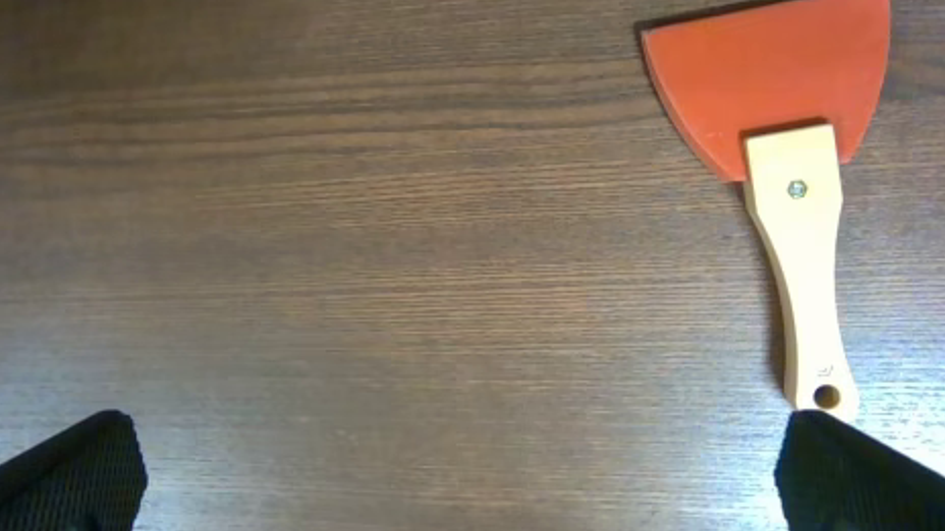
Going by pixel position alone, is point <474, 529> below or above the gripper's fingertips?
Below.

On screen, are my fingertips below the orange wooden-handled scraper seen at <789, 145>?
Yes.

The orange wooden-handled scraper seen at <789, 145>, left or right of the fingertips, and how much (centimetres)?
Right 13.8 centimetres.

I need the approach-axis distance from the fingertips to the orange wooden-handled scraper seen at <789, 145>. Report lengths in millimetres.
Around 185 millimetres.

